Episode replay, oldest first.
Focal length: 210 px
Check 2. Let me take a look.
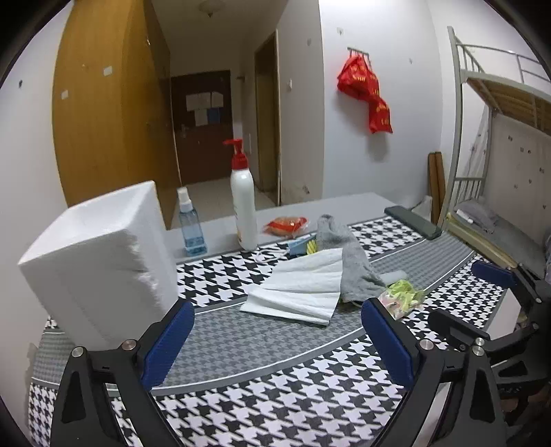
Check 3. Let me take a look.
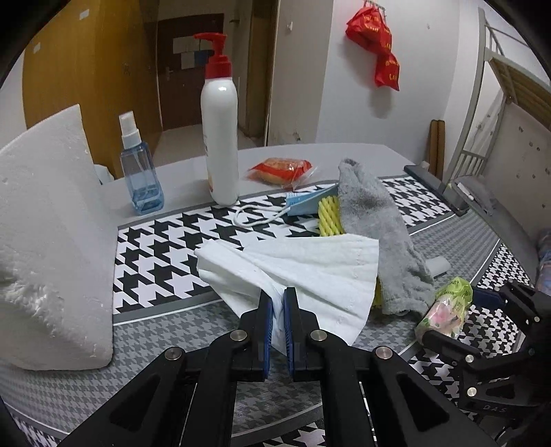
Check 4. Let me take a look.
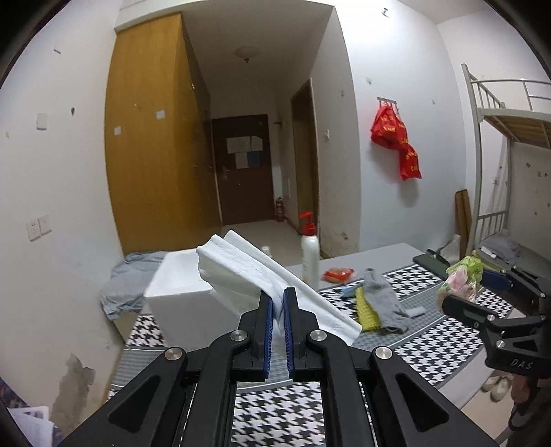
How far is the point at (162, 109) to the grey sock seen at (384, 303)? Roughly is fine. ~159 cm
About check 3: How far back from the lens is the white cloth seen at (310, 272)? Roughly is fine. ~13 cm
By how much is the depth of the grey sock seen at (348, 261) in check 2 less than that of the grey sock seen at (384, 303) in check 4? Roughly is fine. 9 cm
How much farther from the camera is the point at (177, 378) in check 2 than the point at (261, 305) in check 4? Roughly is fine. 8 cm
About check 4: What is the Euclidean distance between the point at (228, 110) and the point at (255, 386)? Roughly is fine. ~410 cm
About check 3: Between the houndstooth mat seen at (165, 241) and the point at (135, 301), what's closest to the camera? the point at (135, 301)
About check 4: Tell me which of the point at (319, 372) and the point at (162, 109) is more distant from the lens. the point at (162, 109)
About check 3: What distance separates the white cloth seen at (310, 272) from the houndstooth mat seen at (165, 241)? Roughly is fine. ~16 cm
